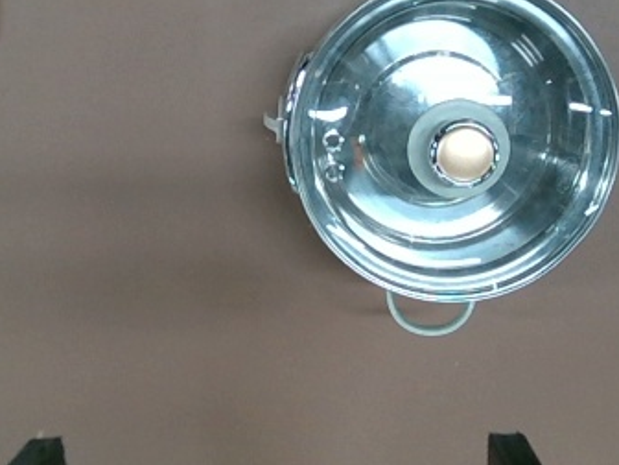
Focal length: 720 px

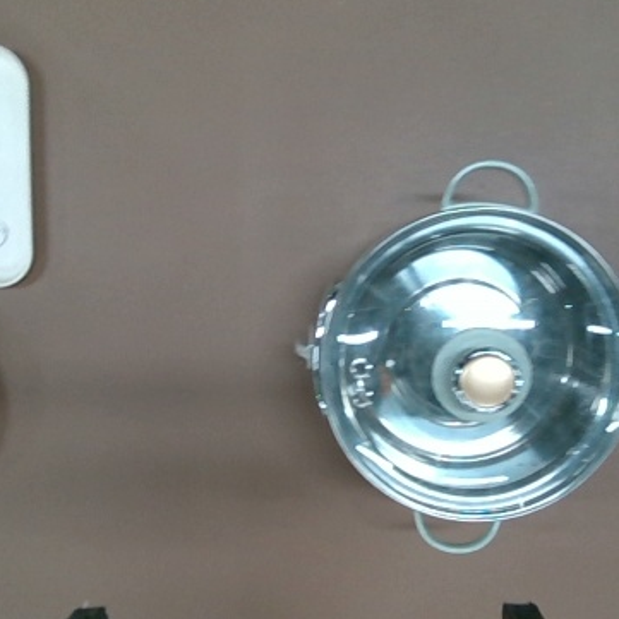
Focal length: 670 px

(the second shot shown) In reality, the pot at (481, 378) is 9.5 inches wide.
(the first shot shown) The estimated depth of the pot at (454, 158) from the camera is 18.6 inches.
